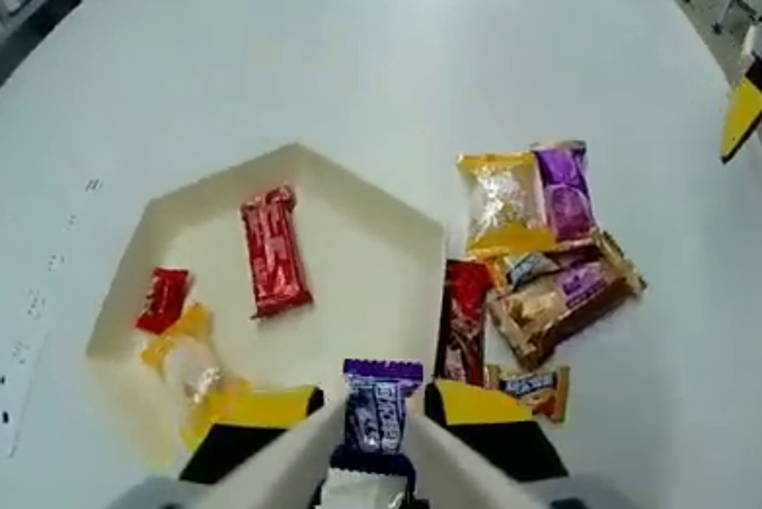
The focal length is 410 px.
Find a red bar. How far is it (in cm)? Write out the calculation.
Location: (271, 252)
Edges: (249, 256), (297, 247)
Span in pixels = sqrt((297 - 249)**2 + (256 - 247)**2) = 49 px
True span ~ 2.8 cm
Distance from the camera = focal length * true span / span in pixels = 410 * 2.8 / 49 = 23.4 cm
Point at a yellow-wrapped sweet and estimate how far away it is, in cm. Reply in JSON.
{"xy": [190, 363], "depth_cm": 18.8}
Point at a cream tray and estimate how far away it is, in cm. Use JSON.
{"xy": [361, 260], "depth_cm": 22.9}
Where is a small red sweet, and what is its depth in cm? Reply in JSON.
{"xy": [162, 301], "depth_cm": 22.0}
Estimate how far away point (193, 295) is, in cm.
23.1
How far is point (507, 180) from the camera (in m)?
0.232
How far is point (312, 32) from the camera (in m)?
0.390
